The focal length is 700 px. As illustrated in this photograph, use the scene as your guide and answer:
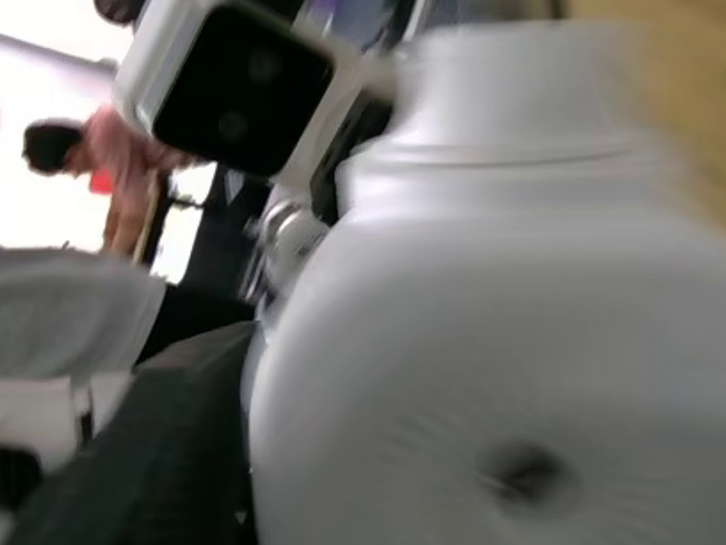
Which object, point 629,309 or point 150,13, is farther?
point 150,13

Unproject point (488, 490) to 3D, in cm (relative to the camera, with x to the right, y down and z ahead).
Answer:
(1.3, 2.2, 7.1)

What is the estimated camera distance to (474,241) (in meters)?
0.065

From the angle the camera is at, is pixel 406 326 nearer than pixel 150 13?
Yes

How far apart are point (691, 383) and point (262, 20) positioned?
15.3 cm

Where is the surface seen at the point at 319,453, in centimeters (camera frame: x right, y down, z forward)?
(-0.4, 1.8, 7.1)

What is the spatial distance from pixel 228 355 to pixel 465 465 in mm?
28

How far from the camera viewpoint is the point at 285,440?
7.1 centimetres

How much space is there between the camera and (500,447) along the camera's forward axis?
6.9cm

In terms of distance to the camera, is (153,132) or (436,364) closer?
(436,364)

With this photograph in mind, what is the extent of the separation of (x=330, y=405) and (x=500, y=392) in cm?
1.7

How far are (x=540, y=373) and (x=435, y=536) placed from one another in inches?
0.83

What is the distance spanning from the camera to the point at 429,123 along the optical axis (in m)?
0.072

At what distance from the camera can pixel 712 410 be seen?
6.5 centimetres

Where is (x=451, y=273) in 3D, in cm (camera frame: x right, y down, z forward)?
(0.8, 0.0, 6.5)

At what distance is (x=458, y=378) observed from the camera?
6.7cm

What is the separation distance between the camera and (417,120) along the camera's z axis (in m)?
0.073

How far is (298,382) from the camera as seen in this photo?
70 mm

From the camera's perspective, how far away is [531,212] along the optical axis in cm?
6.6

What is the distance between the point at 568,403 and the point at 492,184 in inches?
0.89
